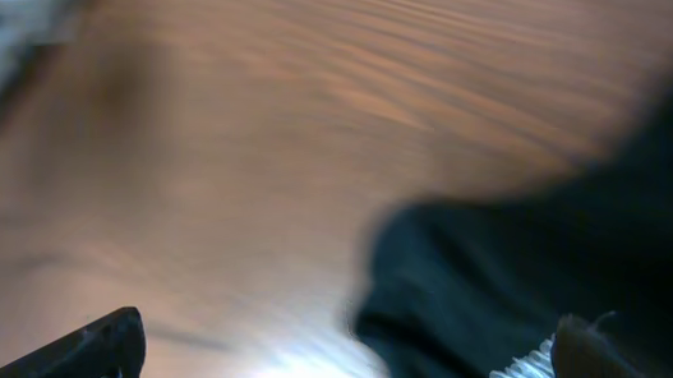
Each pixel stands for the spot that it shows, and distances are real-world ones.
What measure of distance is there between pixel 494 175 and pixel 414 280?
0.264 ft

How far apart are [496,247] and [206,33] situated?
29.1 centimetres

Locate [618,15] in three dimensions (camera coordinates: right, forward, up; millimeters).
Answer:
(177, 252, 108)

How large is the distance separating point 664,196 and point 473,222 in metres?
0.101

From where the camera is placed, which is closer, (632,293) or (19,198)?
(632,293)

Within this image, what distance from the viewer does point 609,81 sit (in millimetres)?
243

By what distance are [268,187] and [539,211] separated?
177mm

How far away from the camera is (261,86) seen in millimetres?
324

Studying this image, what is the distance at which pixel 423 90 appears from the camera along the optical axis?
0.919 feet

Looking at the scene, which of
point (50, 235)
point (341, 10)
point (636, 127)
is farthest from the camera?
point (50, 235)

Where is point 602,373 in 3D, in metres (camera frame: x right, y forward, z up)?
(0.050, 0.076, -0.035)

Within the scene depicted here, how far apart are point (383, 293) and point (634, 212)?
0.145 metres

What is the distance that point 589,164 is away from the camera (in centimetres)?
23.4

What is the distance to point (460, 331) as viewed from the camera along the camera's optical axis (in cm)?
22.3

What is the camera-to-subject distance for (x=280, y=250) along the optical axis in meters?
0.280

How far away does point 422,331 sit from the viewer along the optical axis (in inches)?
9.00

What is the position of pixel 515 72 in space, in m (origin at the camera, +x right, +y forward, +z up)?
(0.116, 0.263, 0.075)

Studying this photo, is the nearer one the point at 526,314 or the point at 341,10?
the point at 526,314

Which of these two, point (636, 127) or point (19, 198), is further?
point (19, 198)

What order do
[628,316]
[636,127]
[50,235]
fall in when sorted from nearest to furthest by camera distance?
[628,316], [636,127], [50,235]

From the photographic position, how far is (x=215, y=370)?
269 mm

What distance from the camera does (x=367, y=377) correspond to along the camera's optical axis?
239 mm

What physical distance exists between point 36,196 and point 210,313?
0.211 metres
